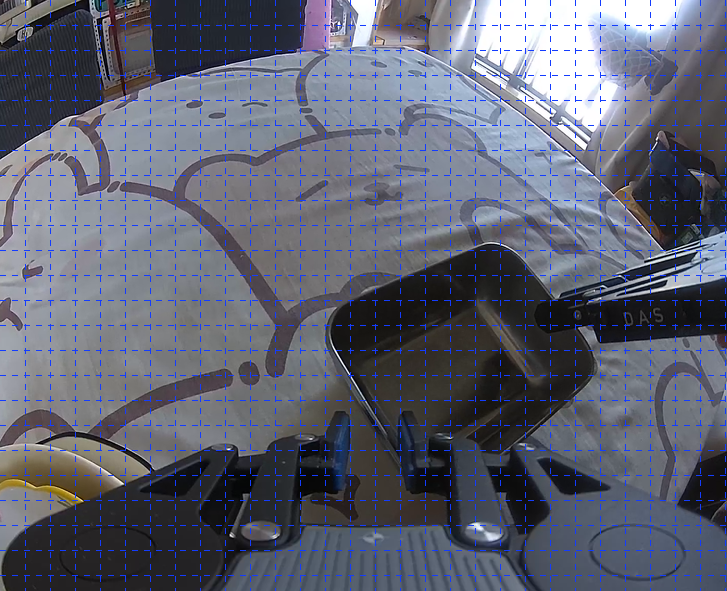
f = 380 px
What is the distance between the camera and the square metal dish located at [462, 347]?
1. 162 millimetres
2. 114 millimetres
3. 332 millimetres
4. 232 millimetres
4.
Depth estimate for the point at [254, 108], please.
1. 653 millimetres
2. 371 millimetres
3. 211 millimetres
2.
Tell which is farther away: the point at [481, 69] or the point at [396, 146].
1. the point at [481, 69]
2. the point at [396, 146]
1.
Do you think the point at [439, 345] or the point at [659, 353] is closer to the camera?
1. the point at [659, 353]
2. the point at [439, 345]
2.
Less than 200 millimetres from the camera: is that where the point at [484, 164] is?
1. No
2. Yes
1.
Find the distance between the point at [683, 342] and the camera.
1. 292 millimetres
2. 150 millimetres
1.
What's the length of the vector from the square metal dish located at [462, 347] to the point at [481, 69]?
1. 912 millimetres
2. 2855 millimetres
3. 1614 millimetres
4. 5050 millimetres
2.
